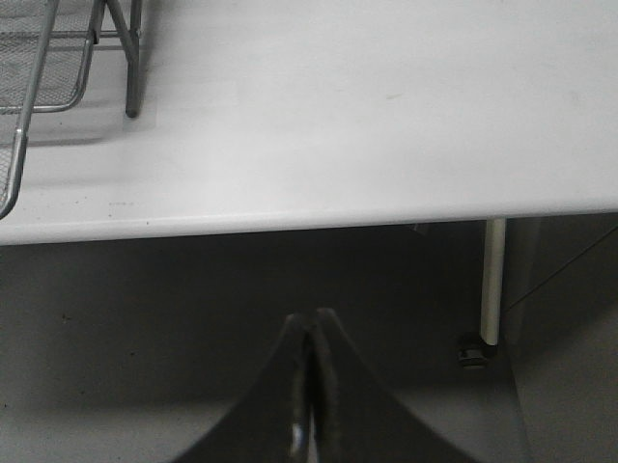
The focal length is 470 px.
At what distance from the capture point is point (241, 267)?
3.773 ft

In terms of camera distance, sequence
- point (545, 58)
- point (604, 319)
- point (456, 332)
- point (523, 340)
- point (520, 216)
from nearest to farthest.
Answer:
point (520, 216) < point (545, 58) < point (604, 319) < point (523, 340) < point (456, 332)

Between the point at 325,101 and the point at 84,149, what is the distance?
0.737 ft

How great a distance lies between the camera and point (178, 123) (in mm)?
443

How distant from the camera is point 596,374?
646mm

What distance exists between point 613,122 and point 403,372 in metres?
0.743

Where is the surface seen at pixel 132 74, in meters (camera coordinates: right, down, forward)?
(-0.163, -0.138, 0.452)

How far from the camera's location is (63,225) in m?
0.398

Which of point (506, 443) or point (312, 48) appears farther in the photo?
point (506, 443)

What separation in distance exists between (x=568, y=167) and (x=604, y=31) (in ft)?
0.607

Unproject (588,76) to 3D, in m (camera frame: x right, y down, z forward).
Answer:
(0.275, -0.140, 0.467)

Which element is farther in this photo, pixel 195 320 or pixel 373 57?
pixel 195 320

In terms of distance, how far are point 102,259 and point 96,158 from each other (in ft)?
2.674

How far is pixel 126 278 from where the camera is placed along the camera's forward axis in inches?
45.00

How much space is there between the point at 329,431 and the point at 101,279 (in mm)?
1190

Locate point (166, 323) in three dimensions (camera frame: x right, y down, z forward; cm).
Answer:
(-32.0, 23.7, 109.6)

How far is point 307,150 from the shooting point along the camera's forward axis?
42.9 centimetres

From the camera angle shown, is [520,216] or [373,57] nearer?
[520,216]

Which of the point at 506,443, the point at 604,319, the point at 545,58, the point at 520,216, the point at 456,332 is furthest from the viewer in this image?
the point at 456,332

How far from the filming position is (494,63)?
474 millimetres

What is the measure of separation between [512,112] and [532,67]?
6.4 cm

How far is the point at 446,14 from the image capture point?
1.657ft

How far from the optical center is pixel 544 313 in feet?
2.533
